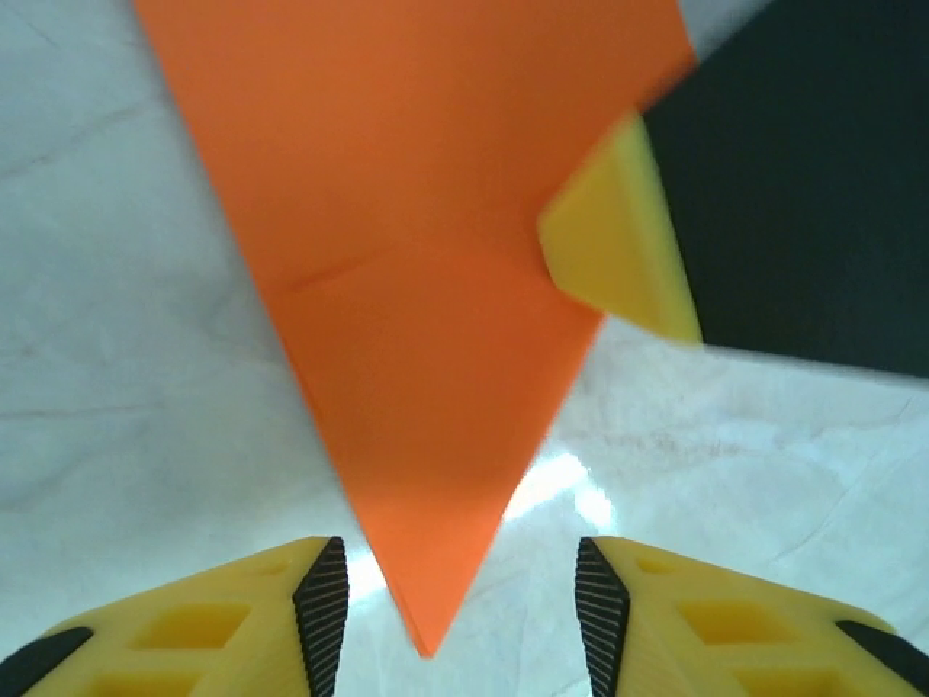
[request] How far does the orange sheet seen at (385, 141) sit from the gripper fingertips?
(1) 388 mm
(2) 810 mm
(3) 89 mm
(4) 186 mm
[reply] 3
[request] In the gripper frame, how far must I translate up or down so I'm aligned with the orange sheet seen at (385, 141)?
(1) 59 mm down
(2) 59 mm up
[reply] 2
